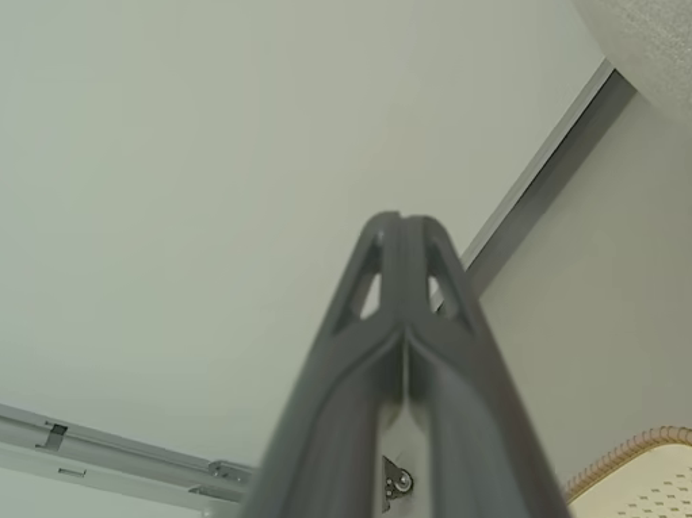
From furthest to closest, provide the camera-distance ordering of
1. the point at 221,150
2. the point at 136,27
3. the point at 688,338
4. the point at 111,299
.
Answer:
the point at 111,299
the point at 221,150
the point at 136,27
the point at 688,338

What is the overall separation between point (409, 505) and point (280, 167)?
526 millimetres

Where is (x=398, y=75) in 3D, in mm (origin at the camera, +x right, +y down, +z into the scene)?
(66, -227, 797)

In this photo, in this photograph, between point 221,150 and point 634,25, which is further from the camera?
point 221,150

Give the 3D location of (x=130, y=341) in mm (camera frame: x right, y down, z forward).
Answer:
(-316, 119, 1017)

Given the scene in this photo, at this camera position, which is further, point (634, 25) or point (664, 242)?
point (664, 242)

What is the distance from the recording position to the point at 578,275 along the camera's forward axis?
0.836 m

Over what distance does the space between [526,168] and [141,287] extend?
0.561 m

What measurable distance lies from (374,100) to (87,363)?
1.934 ft

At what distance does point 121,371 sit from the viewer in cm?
104.8

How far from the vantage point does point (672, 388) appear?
2.144ft

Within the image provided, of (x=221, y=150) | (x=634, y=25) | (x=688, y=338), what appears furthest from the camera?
(x=221, y=150)

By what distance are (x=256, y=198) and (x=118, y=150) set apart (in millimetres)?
183

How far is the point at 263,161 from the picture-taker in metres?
0.858

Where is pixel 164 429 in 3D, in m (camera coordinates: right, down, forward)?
(-0.291, 0.272, 1.126)

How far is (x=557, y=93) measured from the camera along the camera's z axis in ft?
2.698

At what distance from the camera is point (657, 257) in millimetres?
723

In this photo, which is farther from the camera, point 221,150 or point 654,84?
point 221,150

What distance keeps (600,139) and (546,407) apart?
36.3cm

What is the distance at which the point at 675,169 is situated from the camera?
0.740m

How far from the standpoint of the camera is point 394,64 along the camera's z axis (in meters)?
0.789

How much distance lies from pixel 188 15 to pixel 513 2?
0.381m

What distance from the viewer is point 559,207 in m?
0.919
